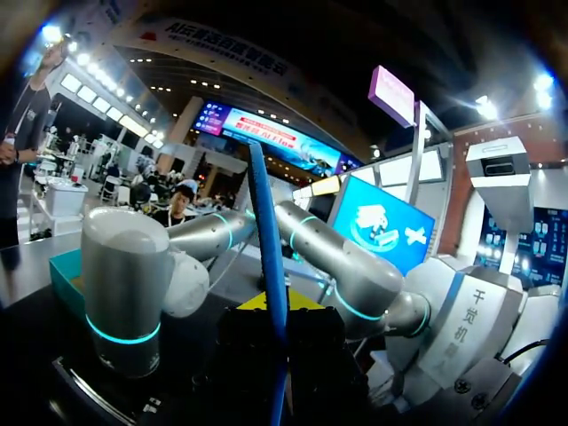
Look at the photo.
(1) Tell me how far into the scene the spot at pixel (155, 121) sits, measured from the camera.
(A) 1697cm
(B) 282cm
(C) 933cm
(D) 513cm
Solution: D
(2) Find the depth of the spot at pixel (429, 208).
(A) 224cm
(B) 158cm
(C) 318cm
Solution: A
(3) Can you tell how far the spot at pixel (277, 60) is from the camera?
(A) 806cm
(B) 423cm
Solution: B
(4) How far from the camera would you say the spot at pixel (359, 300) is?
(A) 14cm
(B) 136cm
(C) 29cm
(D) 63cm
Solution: C
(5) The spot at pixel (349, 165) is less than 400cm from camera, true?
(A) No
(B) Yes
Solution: A
